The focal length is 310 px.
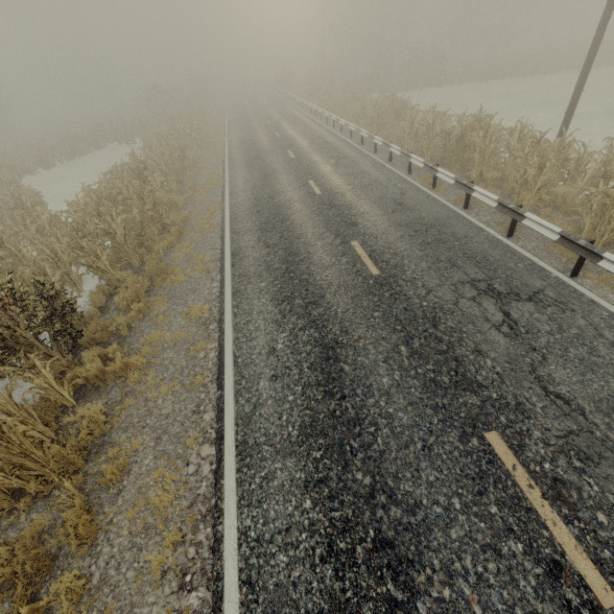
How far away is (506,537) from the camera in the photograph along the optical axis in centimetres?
335

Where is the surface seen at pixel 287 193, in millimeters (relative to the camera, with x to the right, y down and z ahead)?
(-792, -4580, 12367)

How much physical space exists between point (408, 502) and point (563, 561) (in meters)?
1.53

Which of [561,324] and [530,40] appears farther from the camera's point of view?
[530,40]

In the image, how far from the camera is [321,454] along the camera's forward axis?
434cm

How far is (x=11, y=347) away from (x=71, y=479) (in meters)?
3.32

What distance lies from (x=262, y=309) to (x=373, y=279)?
2.68 meters

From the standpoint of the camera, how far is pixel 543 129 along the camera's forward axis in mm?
17828

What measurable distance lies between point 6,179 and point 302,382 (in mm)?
24239

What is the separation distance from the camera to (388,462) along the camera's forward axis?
161 inches

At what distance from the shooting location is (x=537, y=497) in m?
3.58

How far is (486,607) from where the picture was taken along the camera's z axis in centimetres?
297

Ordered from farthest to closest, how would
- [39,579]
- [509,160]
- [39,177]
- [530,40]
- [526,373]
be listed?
[530,40], [39,177], [509,160], [526,373], [39,579]

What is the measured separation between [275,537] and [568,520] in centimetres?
330

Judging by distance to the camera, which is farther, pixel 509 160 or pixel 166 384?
pixel 509 160

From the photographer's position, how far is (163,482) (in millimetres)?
4527

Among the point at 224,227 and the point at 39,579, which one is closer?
the point at 39,579

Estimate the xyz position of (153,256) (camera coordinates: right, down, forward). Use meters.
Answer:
(-4.98, -1.64, 10.00)

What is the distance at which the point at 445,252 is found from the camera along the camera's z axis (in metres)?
7.72

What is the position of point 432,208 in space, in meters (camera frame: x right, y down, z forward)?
(4.00, -3.14, 9.80)

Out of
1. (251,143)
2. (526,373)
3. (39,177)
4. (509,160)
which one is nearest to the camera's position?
(526,373)
